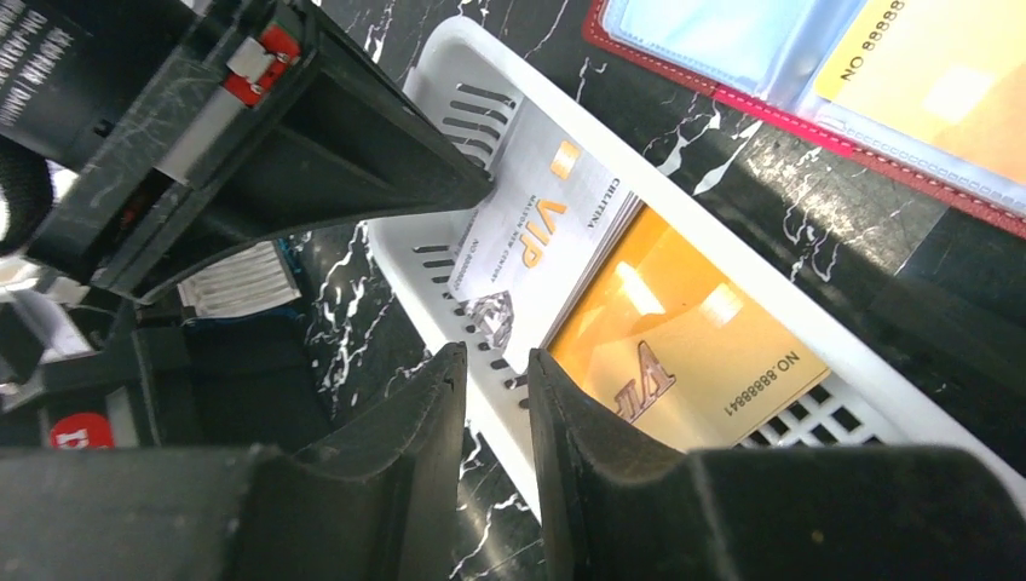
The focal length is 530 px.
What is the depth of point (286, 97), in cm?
13.2
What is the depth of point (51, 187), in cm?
14.7
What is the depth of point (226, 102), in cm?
12.5
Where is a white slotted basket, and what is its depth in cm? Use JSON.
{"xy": [472, 81], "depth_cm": 20.1}
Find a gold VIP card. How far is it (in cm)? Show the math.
Position in the image: (668, 345)
Edge pixels: (595, 280), (759, 425)
Size in the image = √((759 - 595)² + (425 - 280)²) = 219 px
Actual size ≈ 6.4 cm
Depth = focal length × actual size / size in the image = 530 × 6.4 / 219 = 15.5 cm
